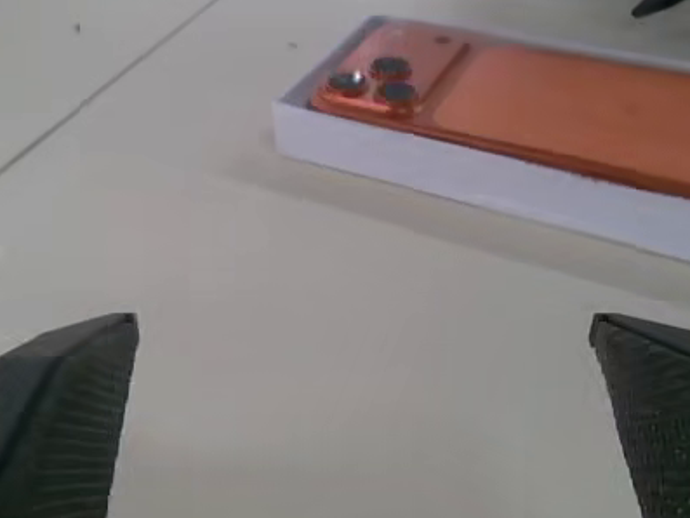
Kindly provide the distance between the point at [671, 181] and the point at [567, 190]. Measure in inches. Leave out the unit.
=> 1.2
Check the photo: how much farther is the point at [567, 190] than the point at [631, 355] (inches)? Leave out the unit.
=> 5.3
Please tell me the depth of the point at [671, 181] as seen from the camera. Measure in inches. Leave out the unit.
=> 8.6
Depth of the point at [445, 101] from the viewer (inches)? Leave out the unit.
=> 10.0
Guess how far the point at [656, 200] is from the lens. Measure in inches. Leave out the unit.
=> 8.5
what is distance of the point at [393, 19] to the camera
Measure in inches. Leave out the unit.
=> 12.0
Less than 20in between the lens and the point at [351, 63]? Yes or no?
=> yes
